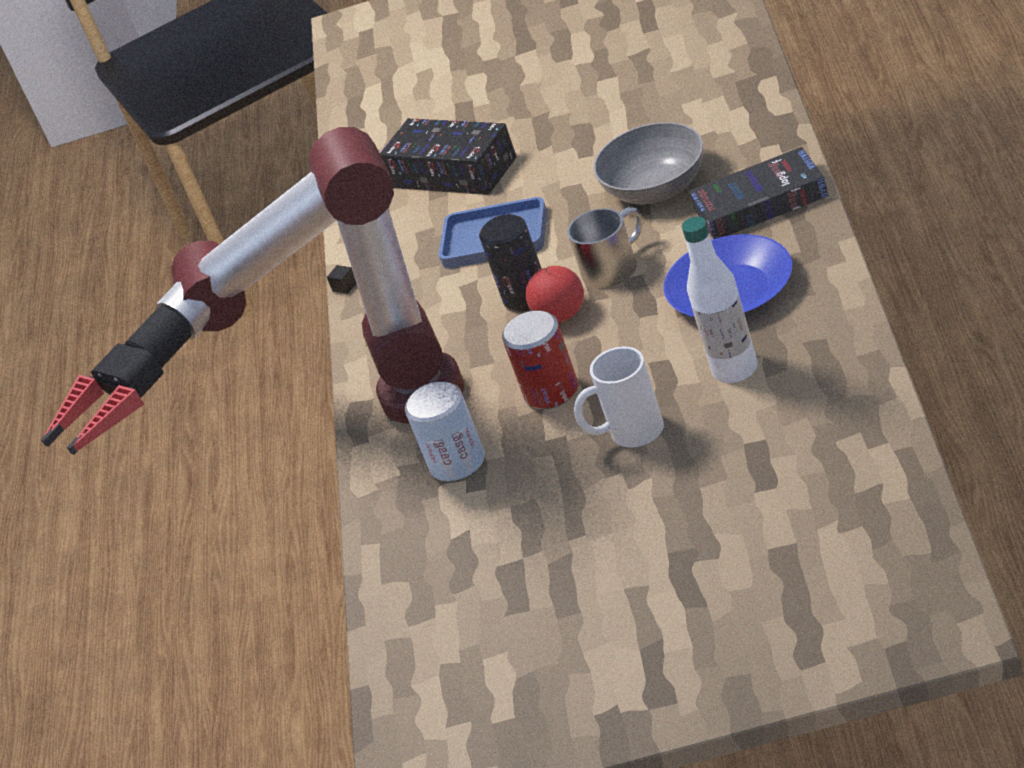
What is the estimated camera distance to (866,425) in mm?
2694

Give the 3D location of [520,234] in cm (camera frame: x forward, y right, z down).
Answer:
(298.9, 1.1, -19.9)

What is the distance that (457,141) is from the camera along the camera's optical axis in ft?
10.868

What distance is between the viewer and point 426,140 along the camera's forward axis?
131.44 inches

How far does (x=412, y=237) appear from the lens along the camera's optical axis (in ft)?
10.726

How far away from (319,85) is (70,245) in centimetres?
144.3

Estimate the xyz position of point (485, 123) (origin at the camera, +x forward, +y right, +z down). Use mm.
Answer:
(3328, -39, -387)

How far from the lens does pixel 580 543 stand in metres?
2.678

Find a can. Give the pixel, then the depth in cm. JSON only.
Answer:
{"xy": [540, 359], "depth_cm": 282.9}

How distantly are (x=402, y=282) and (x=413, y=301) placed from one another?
0.041 meters

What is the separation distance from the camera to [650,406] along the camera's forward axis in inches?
108.57

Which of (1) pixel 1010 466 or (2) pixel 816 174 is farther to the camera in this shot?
(1) pixel 1010 466

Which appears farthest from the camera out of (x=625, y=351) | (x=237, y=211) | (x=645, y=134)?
(x=237, y=211)

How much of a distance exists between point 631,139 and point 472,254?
0.952 feet

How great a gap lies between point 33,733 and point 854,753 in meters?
1.410

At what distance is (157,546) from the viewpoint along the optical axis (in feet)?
13.367

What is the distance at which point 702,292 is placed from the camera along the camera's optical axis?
2738 mm

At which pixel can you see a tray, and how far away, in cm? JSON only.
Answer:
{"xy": [468, 225], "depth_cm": 324.7}

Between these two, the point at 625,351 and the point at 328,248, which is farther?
the point at 328,248
